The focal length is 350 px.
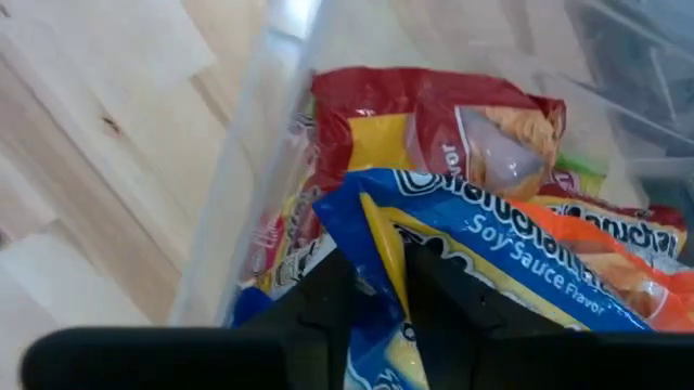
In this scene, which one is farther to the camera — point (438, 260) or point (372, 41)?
point (372, 41)

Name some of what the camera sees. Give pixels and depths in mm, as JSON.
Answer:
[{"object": "blue noodle packet", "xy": [510, 255], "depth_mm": 105}]

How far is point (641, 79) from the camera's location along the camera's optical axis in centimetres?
26.1

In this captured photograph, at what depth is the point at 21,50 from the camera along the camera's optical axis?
0.194 meters

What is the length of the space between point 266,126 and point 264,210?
55 millimetres

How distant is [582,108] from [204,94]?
264 millimetres

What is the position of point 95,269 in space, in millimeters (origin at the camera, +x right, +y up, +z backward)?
(-158, -46, -221)

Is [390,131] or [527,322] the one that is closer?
[527,322]

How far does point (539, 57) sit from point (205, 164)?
0.238 m

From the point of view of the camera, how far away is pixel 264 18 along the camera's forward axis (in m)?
0.212

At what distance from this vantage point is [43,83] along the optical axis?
0.198 meters

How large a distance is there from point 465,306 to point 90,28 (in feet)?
0.793

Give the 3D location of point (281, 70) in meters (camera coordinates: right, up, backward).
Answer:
(-0.040, 0.078, -0.219)

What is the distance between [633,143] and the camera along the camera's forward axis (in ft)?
0.886

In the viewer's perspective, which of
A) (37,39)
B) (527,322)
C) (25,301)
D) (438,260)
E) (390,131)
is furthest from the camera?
(25,301)

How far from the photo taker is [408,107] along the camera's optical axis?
5.01 inches

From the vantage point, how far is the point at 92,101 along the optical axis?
0.204m

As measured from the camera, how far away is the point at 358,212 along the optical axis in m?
0.099
